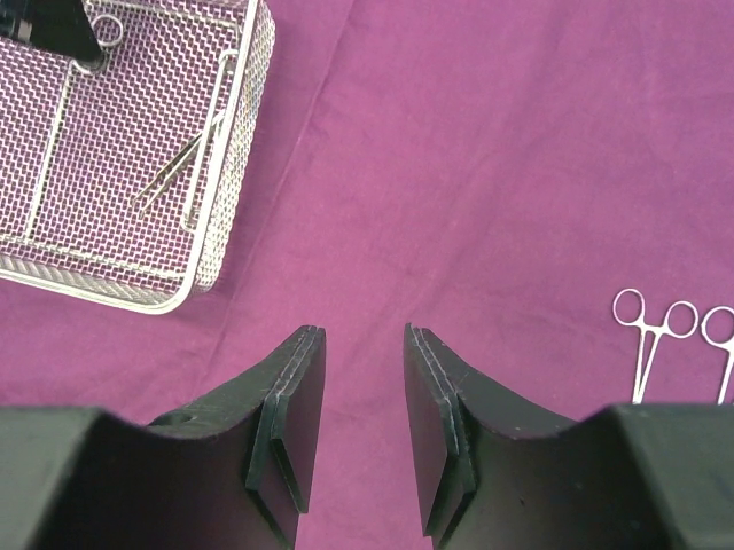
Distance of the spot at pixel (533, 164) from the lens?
34.6 cm
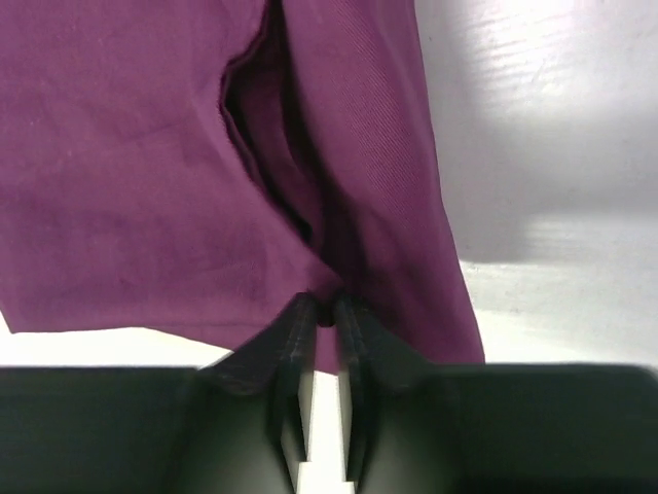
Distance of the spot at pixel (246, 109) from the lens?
14.8 cm
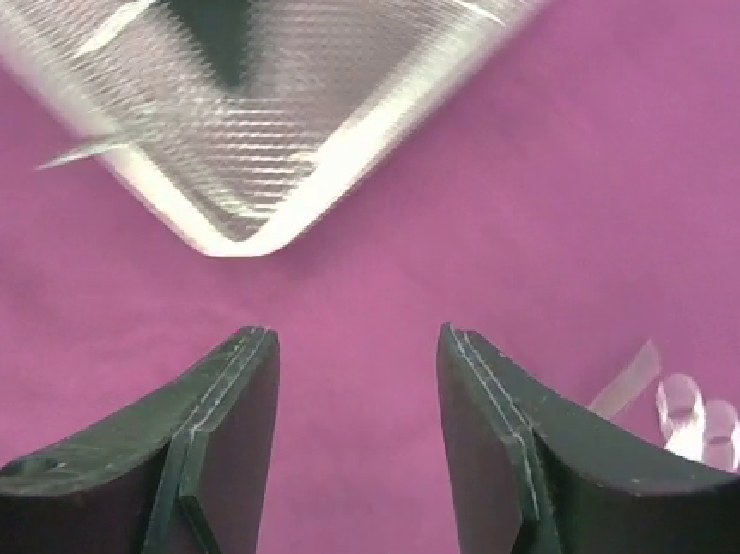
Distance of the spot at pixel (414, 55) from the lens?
39.8 cm
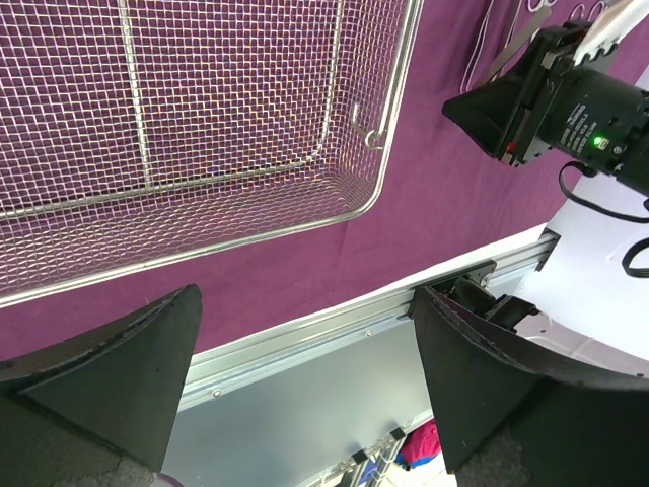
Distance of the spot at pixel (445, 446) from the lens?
11.2 cm
